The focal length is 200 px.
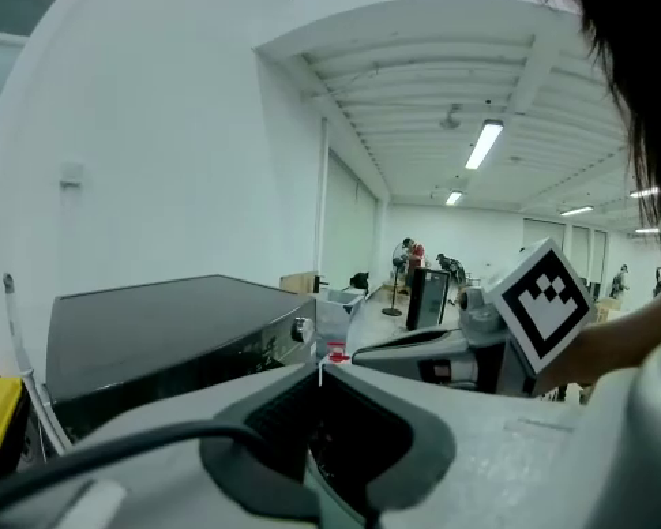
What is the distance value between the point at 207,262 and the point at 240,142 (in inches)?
30.37

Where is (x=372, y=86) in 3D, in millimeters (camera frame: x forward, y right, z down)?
(1680, 447, -1804)

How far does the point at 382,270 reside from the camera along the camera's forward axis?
5603 millimetres

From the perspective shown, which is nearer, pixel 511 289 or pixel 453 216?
pixel 511 289

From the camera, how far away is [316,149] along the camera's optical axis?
78.25 inches

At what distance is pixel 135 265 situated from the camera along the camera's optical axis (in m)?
0.671

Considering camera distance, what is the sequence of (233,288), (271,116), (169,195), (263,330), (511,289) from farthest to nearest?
(271,116) → (169,195) → (233,288) → (263,330) → (511,289)

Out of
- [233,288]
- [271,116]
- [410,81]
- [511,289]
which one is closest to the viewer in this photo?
[511,289]

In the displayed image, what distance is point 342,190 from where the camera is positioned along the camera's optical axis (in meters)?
3.153

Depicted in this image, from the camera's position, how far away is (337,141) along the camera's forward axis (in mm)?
2534

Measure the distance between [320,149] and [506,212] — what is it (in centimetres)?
551.2

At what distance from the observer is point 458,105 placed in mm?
1672

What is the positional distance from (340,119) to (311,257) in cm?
172.3

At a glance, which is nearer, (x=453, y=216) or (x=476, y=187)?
(x=476, y=187)

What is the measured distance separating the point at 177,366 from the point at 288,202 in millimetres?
1587

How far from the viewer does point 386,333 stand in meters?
2.965

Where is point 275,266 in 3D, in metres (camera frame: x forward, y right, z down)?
(1.609, -0.437, 0.017)

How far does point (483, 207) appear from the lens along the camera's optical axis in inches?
188.57

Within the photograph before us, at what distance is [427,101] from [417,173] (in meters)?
2.244

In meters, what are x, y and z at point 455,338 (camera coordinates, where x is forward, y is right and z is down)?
(0.150, 0.103, 0.061)

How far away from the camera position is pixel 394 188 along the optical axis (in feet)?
16.582

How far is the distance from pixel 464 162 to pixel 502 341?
3967 millimetres

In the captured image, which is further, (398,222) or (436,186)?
(398,222)
